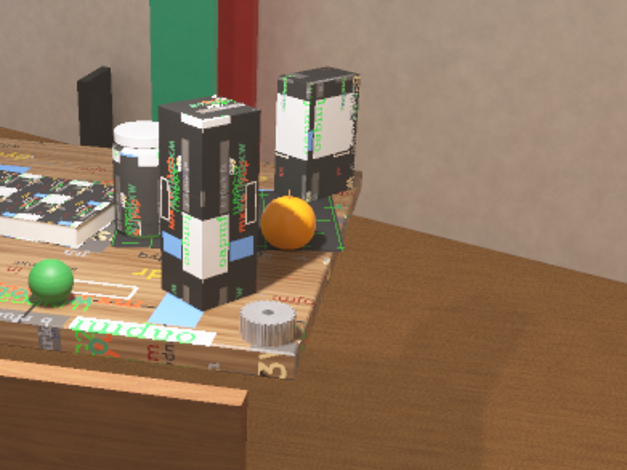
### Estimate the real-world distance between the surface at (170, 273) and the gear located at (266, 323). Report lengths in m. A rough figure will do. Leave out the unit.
0.15

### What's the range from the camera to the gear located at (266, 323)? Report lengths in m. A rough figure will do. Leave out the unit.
0.92

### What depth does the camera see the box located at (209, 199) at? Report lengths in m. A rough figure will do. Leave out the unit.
0.95

